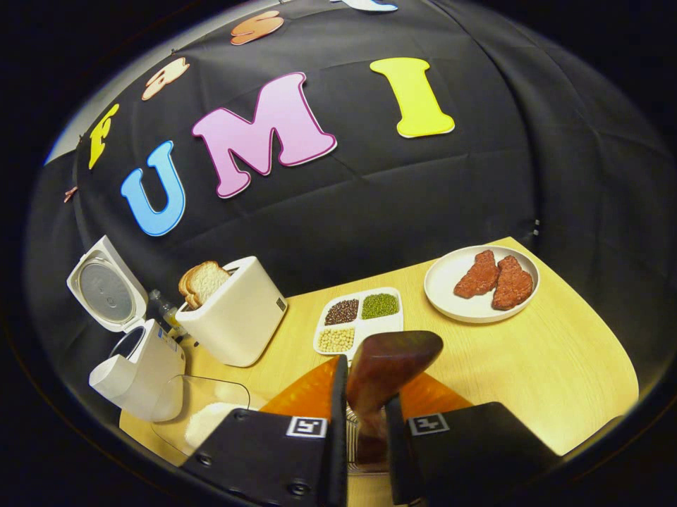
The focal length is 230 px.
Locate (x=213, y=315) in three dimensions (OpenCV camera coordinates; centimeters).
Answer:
(-21.3, 11.4, 32.6)

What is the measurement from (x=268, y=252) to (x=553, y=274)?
0.682 meters

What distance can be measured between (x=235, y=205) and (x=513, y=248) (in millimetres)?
703

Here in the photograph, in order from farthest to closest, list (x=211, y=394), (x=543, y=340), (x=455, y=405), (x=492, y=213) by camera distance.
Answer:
(x=492, y=213) → (x=211, y=394) → (x=543, y=340) → (x=455, y=405)

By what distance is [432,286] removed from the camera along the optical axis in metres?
0.371

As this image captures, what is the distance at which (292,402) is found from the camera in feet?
0.264

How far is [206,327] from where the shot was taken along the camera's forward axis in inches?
12.65

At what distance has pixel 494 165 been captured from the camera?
1.543 feet

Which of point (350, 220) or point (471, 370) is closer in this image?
point (471, 370)

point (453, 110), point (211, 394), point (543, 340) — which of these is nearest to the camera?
point (543, 340)

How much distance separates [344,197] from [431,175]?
0.229 m

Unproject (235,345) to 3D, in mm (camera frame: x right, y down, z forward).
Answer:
(-190, 185, 349)

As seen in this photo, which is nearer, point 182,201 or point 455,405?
point 455,405

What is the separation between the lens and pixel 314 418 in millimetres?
65

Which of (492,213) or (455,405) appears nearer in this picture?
(455,405)

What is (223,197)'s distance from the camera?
56.3cm

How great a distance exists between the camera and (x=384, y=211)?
553 millimetres

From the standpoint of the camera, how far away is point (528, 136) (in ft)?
1.322

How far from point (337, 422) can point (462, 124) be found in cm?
67.3

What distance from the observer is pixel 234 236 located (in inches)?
24.07

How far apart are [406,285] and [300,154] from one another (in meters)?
0.426

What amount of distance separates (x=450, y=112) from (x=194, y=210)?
0.788m

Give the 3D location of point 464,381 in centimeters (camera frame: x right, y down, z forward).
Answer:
(14.9, 17.7, 20.1)
